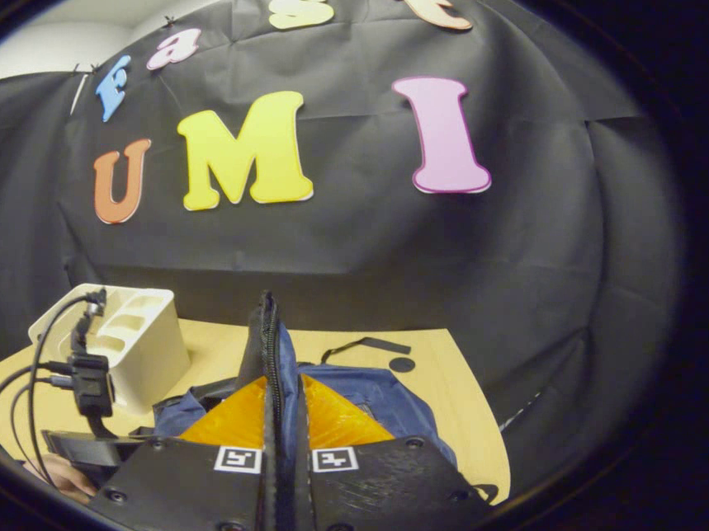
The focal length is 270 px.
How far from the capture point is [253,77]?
49.8 centimetres

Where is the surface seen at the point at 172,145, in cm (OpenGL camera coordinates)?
(-47.5, 40.1, -56.2)

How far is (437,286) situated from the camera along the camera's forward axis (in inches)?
23.25

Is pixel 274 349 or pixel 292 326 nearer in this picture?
pixel 274 349

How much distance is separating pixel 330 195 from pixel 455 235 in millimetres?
272

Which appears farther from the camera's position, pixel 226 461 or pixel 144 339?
pixel 144 339

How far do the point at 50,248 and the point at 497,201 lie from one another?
165.8 cm

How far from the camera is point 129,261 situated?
0.642 m

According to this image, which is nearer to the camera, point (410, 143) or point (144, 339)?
point (144, 339)

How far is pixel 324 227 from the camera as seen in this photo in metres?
0.558

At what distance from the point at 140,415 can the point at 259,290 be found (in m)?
0.421

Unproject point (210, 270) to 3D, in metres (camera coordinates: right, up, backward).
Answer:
(-0.355, -0.009, -0.610)

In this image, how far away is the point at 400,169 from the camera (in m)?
0.507

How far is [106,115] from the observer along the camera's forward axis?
54.7 cm

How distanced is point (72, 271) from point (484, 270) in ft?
4.975

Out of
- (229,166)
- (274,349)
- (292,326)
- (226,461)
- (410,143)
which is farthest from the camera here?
(292,326)

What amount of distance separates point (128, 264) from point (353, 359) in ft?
2.500

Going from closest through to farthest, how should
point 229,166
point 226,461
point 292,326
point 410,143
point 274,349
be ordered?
point 226,461 < point 274,349 < point 410,143 < point 229,166 < point 292,326

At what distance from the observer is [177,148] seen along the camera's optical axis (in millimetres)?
562

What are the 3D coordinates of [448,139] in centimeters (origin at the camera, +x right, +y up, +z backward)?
(20.5, 27.8, -46.7)

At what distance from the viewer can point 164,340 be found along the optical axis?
372 mm

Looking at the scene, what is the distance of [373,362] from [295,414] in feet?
1.527

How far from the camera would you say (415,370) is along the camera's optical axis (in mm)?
500
